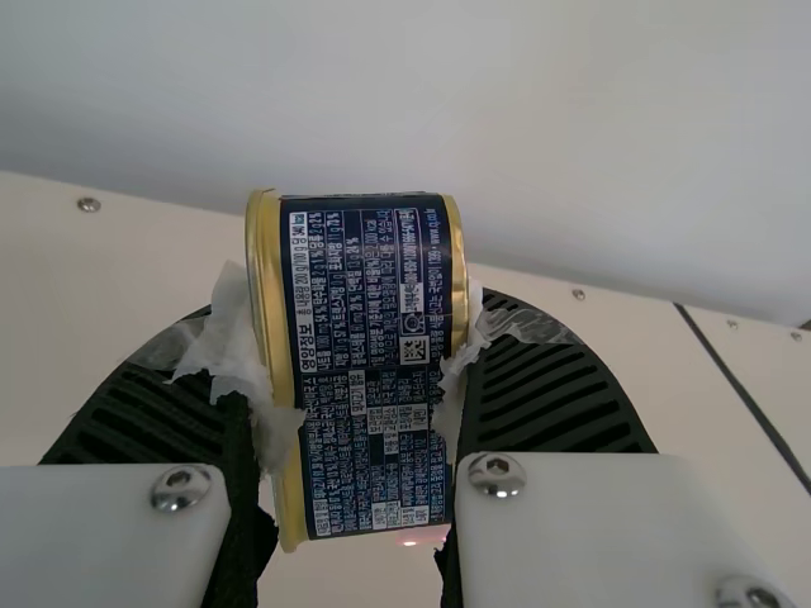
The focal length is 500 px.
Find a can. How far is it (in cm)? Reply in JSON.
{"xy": [359, 275], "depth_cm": 10.5}
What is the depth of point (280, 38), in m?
0.339
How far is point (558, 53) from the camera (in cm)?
36.5
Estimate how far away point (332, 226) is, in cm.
10.4
